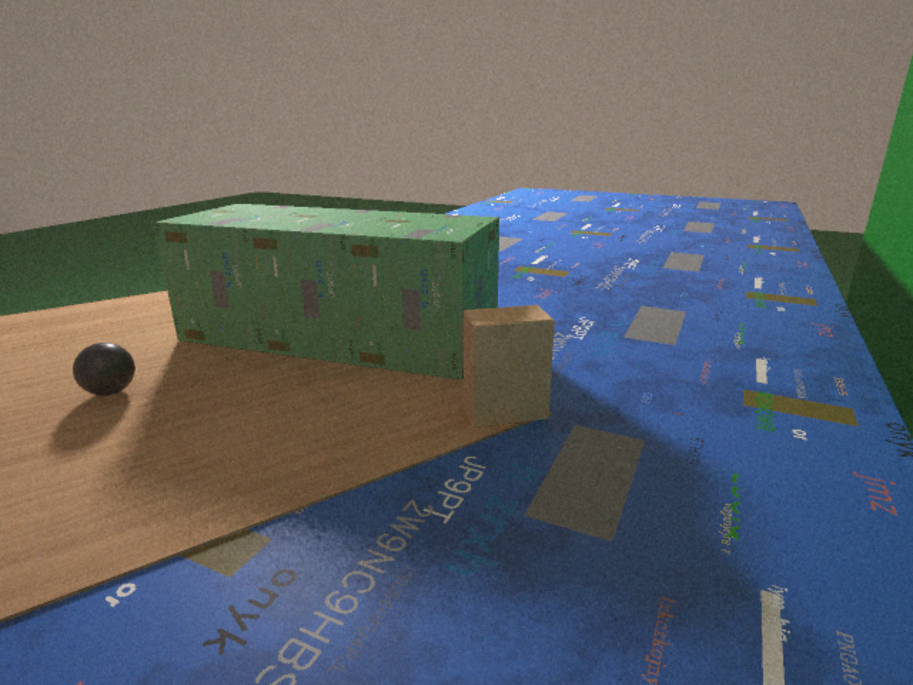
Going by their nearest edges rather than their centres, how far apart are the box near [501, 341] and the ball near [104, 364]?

21 cm

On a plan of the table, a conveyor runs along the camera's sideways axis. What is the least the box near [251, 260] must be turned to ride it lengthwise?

18 degrees

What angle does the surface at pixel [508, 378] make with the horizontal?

90 degrees

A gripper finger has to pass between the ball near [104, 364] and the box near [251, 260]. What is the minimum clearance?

7 cm

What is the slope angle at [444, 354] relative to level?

90 degrees

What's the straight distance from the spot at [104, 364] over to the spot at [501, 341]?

24 cm

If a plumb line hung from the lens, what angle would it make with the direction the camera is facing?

68 degrees

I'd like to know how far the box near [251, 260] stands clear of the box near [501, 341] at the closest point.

4 cm

